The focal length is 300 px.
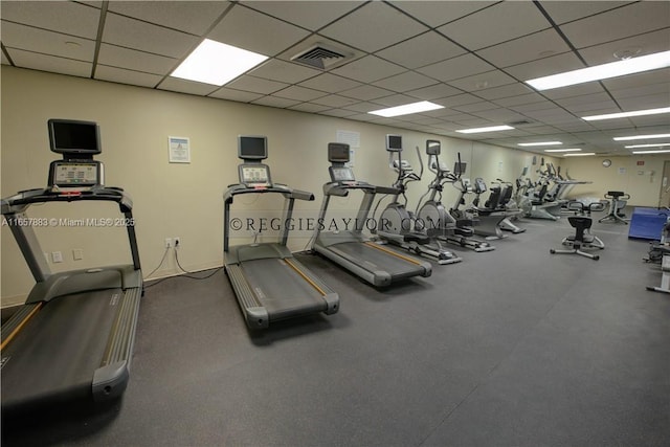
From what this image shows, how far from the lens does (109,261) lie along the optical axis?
3.70 meters

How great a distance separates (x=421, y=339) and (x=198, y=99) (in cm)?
407

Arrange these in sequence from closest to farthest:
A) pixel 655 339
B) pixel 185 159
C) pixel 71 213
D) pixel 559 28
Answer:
pixel 559 28, pixel 655 339, pixel 71 213, pixel 185 159

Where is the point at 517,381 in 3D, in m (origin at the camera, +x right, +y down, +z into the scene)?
(1.31, 1.13, 2.13)

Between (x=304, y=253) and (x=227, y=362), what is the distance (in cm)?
310

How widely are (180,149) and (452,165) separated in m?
6.97

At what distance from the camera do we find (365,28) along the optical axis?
7.27 feet

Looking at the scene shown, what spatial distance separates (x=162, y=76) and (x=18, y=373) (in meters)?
2.93

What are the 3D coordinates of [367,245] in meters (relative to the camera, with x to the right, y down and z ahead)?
(0.55, 0.37, 4.95)

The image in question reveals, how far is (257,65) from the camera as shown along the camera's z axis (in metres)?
2.97

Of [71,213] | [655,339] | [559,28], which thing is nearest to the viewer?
[559,28]

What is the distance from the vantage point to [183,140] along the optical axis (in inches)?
159

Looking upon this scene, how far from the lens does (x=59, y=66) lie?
294 cm

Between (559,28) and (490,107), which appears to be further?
(490,107)

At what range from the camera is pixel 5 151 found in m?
3.01

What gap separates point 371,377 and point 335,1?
2.54m

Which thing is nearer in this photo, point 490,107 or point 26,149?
point 26,149

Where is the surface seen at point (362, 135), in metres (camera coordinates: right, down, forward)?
(0.57, -1.81, 6.11)

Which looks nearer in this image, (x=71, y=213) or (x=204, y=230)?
(x=71, y=213)

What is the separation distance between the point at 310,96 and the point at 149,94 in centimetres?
203

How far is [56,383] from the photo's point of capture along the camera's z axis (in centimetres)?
175

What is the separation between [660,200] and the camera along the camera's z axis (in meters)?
12.8

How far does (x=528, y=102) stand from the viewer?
173 inches
